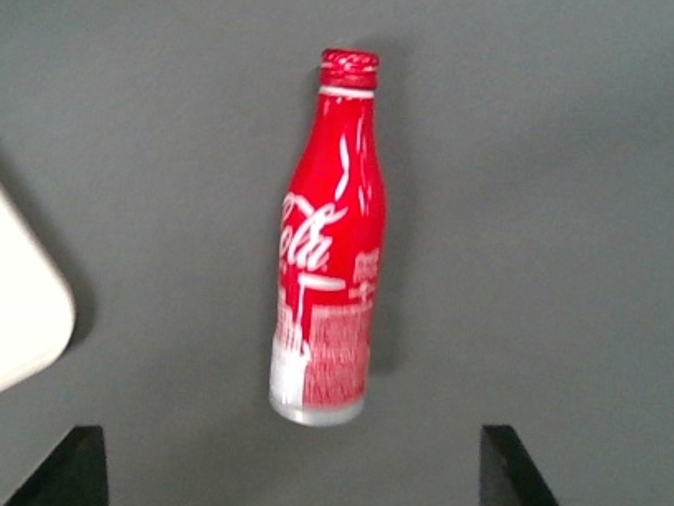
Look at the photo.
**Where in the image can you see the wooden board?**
Not in frame.

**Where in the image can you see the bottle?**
(329, 255)

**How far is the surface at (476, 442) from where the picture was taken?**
391 mm.

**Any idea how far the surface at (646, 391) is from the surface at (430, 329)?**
138 mm.

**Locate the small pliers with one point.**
Small pliers not found.

